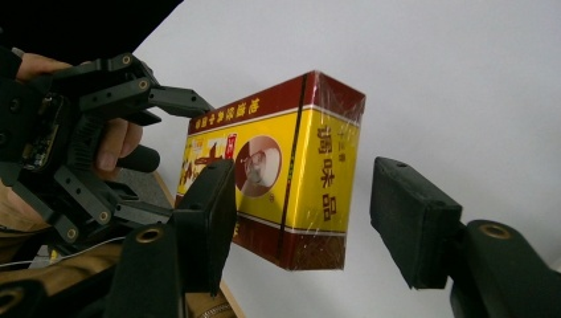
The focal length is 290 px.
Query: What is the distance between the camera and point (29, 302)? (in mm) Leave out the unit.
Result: 52
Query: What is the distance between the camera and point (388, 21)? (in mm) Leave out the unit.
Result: 310
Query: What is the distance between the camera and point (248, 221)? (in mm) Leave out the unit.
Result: 105
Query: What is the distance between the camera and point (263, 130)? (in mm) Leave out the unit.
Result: 110
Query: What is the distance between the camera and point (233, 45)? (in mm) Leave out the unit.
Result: 390
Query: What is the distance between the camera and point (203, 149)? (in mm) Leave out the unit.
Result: 152
